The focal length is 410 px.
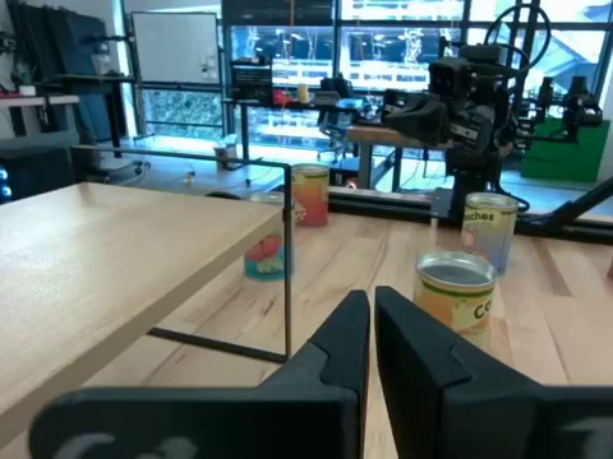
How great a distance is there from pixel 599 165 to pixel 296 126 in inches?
120.93

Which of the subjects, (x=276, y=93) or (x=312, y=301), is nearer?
(x=312, y=301)

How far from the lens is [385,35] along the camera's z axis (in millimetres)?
4068

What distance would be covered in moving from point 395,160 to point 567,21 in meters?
2.925

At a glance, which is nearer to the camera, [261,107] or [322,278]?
[322,278]

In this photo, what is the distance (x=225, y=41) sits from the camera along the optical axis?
4.472 meters

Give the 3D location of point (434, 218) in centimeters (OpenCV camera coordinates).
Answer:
(23.0, -1.9, 72.9)

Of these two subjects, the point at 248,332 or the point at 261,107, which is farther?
the point at 261,107

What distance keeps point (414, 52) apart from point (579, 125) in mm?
2671

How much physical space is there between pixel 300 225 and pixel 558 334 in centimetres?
41.9

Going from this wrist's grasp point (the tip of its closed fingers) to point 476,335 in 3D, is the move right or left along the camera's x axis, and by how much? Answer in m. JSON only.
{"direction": "right", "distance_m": 0.128}

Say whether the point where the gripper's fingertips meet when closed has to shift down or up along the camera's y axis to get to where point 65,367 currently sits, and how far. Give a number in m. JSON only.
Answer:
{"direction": "down", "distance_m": 0.027}

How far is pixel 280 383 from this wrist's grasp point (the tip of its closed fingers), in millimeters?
54

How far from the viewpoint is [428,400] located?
64 millimetres

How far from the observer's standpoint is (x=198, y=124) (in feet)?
15.323

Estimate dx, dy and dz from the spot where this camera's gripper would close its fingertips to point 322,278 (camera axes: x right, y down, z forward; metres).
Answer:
(0.005, 0.044, 0.429)

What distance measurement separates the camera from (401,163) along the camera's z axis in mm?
3099

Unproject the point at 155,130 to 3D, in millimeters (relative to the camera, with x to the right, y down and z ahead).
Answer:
(-1732, -1138, 4873)

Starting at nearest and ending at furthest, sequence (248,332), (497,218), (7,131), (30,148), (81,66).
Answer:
(248,332), (497,218), (30,148), (7,131), (81,66)

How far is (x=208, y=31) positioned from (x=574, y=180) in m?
4.034

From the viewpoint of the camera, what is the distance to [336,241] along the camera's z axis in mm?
654

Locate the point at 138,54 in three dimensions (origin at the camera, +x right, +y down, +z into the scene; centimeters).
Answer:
(-182.5, -191.8, 462.9)

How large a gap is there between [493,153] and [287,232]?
480mm

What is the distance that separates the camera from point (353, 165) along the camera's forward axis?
9.424 feet

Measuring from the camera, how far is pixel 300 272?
55.3 centimetres

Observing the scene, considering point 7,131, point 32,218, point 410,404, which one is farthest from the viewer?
point 7,131

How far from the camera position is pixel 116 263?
0.224m
